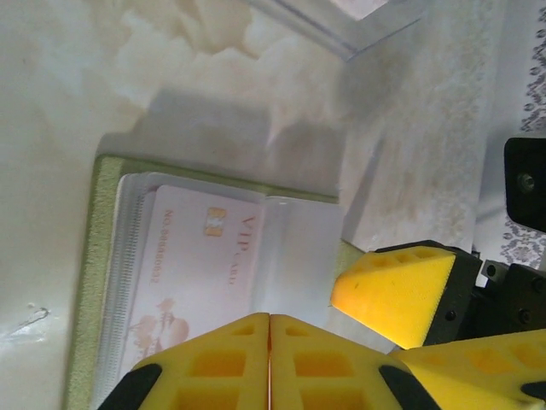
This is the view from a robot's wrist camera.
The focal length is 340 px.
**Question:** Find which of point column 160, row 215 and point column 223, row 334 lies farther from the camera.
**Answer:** Point column 160, row 215 is more distant.

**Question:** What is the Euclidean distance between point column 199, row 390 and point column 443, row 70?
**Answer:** About 39.5 centimeters.

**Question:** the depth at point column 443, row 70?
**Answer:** Its depth is about 35.2 centimeters.

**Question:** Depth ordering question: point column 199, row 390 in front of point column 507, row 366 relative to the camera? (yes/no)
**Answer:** Yes

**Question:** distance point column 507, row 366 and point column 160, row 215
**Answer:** Roughly 11.7 centimeters.

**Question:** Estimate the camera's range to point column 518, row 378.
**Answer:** It's about 8.9 centimeters away.

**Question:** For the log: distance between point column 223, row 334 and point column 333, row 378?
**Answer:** 2.8 centimeters

